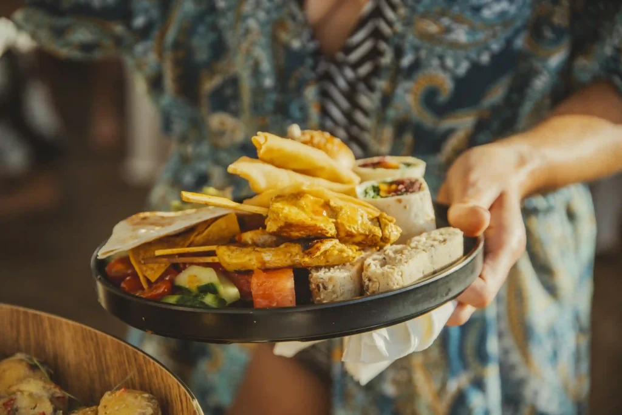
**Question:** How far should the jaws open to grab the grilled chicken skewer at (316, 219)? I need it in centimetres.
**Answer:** ~2.9 cm

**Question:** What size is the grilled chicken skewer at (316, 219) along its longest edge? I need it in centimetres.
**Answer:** ~15.7 cm

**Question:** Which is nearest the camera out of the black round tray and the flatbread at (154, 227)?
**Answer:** the black round tray

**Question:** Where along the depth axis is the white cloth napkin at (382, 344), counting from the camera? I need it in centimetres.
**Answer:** ~63.3 cm

